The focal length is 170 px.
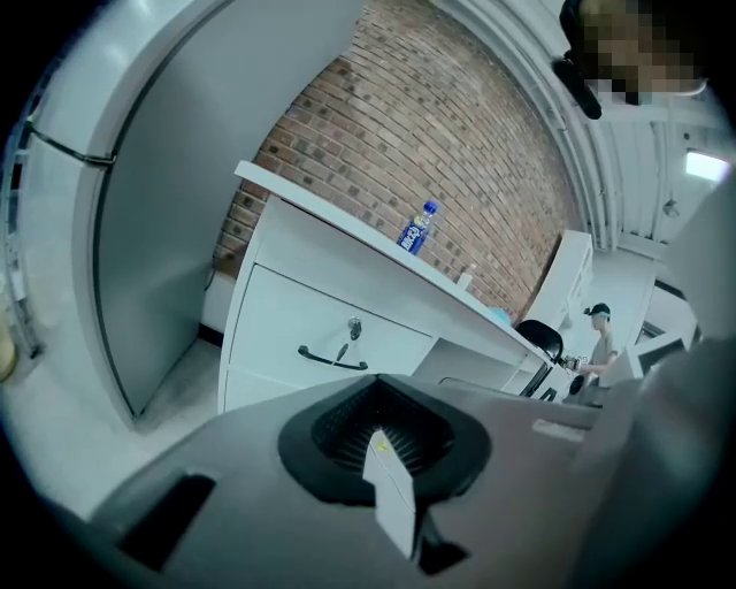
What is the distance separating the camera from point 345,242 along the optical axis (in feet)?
0.642

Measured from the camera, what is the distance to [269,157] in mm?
505

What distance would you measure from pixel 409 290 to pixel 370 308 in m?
0.061

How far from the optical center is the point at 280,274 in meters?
0.189

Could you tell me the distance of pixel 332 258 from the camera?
199 mm

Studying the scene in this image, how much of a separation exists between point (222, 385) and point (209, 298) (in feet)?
1.979

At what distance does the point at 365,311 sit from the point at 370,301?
0.053ft

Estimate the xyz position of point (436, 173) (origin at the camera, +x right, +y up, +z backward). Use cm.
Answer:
(30.0, 56.2, -68.9)

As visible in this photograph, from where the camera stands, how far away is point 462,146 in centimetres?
66.2

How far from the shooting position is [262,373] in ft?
0.743

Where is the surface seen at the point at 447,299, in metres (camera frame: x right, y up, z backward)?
(0.123, -0.011, -0.269)

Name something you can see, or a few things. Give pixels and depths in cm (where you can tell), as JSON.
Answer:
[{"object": "black handle", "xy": [346, 365], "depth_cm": 25.3}, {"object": "tall grey cabinet", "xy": [173, 229]}, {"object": "small lock", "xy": [354, 329], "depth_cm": 22.9}]

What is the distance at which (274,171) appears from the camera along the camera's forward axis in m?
0.533

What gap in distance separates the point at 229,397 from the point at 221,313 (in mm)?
586

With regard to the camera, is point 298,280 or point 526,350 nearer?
point 298,280

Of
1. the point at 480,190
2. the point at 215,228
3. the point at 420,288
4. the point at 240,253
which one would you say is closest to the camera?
the point at 420,288

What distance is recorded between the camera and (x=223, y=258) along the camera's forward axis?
0.586 m

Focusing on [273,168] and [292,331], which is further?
[273,168]
